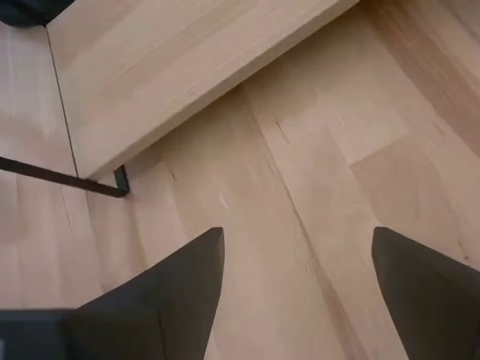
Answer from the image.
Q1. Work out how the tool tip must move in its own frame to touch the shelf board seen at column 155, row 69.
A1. Go 10.4 cm to the left, 5.0 cm up and 17.5 cm forward.

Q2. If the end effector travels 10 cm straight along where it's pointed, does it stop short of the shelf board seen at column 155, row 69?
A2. Yes.

